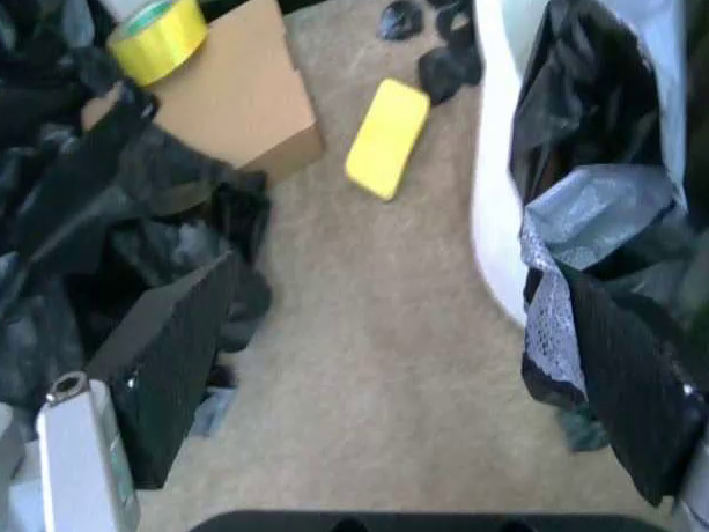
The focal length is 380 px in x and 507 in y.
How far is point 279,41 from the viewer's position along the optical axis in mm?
492

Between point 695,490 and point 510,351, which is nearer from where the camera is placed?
point 695,490

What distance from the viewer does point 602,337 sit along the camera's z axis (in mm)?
95

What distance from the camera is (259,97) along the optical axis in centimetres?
47.7

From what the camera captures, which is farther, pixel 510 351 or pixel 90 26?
pixel 90 26

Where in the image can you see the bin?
(496, 218)

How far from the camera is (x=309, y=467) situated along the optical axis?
1.362 feet

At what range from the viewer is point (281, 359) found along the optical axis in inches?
17.75

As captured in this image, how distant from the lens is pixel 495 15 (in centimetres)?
20.0

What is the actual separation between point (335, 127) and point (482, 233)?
240mm

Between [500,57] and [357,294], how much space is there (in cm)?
28.7

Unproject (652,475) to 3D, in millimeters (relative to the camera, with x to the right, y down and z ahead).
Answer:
(64, 34, 80)

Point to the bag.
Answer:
(589, 159)

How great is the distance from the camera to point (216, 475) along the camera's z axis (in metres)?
0.432

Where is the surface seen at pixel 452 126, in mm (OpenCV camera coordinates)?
(128, -135, 483)

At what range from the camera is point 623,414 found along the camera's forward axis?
8.8 cm

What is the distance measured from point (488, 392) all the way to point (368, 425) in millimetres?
133

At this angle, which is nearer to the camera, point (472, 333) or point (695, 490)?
point (695, 490)

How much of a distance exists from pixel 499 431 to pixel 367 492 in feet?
0.481
